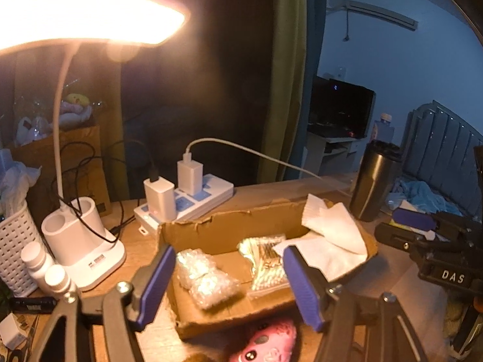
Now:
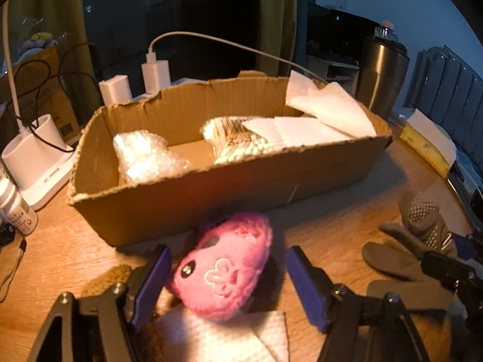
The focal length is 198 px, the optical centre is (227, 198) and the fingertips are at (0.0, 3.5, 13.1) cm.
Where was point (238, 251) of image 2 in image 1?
[280, 344]
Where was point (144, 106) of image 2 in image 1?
[197, 226]
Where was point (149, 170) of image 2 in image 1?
[213, 290]
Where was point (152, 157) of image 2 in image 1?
[213, 279]
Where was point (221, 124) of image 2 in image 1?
[255, 244]
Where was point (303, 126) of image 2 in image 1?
[315, 247]
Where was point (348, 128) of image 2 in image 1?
[347, 246]
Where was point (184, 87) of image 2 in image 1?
[230, 214]
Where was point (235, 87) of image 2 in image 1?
[266, 213]
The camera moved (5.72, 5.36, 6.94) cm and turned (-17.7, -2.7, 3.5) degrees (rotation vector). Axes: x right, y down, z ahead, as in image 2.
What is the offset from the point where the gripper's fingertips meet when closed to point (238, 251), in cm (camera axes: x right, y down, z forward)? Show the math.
In image 1: (280, 344)
Lens distortion: too large to triangulate
Depth by eye ≈ 10.2 cm
Right of the camera = (x - centre x) * depth / focal length = (238 - 227) * 10.2 / 198 = 0.6 cm
Down from the camera = (y - centre y) * depth / focal length = (251 - 198) * 10.2 / 198 = 2.7 cm
From the fingertips = (right, down, depth) - fingertips = (0.6, 2.7, 10.2) - (0.0, 3.5, 13.1) = (0.6, -0.8, -2.9) cm
Between the fingers? maybe
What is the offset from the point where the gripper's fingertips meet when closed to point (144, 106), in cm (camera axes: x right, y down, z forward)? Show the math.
In image 1: (197, 226)
Lens distortion: too large to triangulate
Depth by eye ≈ 17.0 cm
Right of the camera ≈ -8.2 cm
Down from the camera ≈ -9.2 cm
From the fingertips = (right, down, depth) - fingertips = (-8.2, -9.2, 17.0) - (0.0, 3.5, 13.1) = (-8.2, -12.7, 3.9) cm
Between the fingers? no
